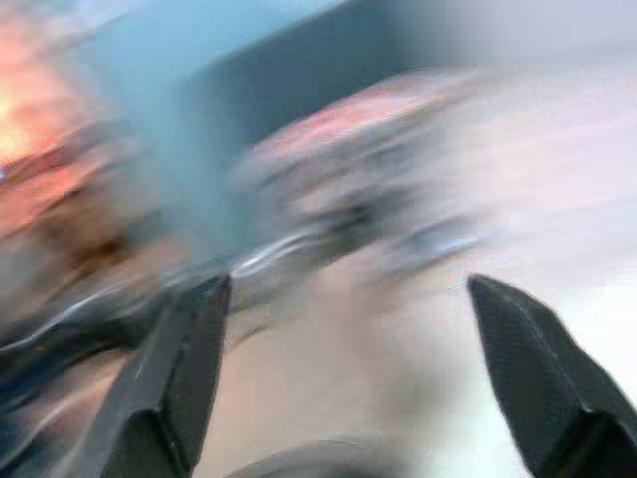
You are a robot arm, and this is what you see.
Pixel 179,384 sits 7.0 centimetres from the camera.
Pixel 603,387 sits 6.8 centimetres from the camera.
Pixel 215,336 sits 9.3 centimetres from the camera.
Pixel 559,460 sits 7.2 centimetres from the camera.
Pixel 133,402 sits 6.3 centimetres from the camera.
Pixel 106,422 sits 6.2 centimetres from the camera.
